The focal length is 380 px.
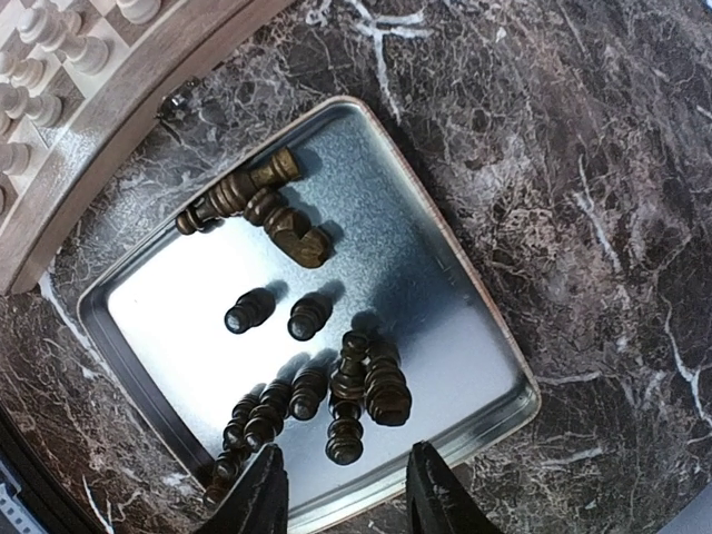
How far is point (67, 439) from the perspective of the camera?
18.1cm

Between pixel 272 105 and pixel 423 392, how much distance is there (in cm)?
14.7

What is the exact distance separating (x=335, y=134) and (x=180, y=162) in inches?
2.84

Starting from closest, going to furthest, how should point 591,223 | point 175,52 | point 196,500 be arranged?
point 175,52
point 591,223
point 196,500

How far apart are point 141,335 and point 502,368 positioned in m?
0.176

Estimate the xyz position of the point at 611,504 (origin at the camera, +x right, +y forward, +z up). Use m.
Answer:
(0.175, 0.175, -0.155)

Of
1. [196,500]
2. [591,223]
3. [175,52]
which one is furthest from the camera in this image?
[196,500]

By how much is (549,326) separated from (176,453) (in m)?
0.194

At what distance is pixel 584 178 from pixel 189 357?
0.208 m

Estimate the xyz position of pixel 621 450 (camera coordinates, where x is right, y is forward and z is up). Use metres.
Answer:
(0.166, 0.170, -0.109)

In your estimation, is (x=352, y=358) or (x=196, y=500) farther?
(x=196, y=500)

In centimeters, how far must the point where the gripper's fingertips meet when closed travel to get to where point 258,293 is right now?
9.1

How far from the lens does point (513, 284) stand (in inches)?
6.34

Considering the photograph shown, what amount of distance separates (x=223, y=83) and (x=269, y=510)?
6.54 inches

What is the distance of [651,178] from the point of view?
0.152 metres

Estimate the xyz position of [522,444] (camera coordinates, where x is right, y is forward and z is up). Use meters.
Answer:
(0.092, 0.170, -0.092)

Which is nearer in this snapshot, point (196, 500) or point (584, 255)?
point (584, 255)

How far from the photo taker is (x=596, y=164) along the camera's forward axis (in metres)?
0.153

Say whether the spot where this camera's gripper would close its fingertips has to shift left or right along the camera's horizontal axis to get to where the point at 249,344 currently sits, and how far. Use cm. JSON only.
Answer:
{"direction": "left", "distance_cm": 4.4}

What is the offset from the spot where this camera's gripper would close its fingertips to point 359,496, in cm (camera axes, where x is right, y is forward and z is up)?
(0.7, 7.9, -6.6)

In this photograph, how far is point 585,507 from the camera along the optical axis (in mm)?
175

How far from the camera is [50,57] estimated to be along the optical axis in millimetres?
131

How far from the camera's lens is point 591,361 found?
16.4cm

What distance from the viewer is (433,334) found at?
0.541 feet

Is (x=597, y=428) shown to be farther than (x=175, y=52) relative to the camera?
Yes

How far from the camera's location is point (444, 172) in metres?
0.157

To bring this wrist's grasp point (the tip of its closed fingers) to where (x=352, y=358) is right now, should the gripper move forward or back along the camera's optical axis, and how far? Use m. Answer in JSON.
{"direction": "forward", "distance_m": 0.059}
